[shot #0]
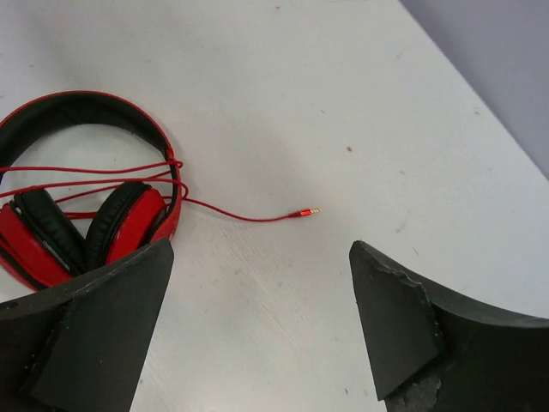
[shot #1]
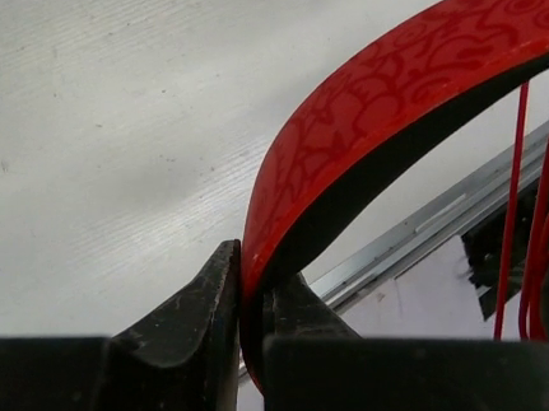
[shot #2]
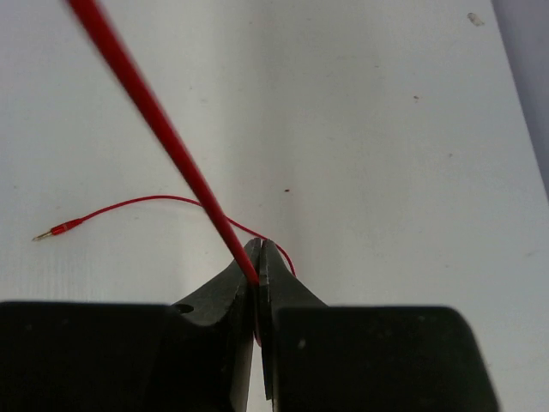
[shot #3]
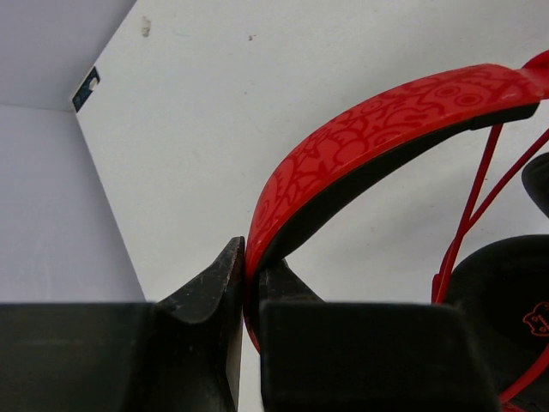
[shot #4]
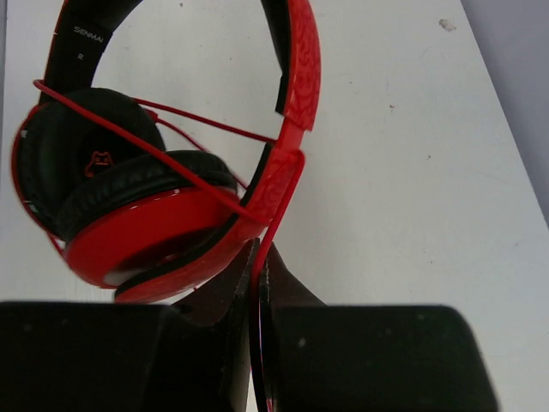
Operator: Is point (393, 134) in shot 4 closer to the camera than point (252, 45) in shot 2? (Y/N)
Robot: N
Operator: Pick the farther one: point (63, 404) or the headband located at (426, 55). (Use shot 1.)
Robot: The headband located at (426, 55)
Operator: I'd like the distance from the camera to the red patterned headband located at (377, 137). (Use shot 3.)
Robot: 86mm
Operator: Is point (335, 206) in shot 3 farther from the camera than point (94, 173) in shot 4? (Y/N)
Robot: N
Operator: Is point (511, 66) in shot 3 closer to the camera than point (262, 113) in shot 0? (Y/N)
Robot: Y
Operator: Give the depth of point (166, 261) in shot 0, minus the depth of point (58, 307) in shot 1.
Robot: -212mm
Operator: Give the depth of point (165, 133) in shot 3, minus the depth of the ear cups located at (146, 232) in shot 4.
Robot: 414mm
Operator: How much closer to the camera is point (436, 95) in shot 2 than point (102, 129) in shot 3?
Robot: 173mm
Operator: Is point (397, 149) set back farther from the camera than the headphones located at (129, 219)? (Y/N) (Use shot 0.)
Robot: Y
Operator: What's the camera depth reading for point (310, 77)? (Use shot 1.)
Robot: 418mm
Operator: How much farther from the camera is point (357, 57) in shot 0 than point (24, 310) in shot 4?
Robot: 421mm
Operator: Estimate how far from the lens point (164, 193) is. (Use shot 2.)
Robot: 323mm
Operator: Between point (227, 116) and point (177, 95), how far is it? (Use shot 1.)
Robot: 42mm
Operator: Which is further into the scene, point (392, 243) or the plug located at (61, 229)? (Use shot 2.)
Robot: Point (392, 243)
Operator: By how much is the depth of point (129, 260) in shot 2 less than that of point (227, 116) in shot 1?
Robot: 92mm
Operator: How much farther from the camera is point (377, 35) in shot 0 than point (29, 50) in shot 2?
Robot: 155mm
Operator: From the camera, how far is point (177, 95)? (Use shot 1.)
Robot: 372mm
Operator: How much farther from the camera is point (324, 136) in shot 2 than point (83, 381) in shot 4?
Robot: 366mm
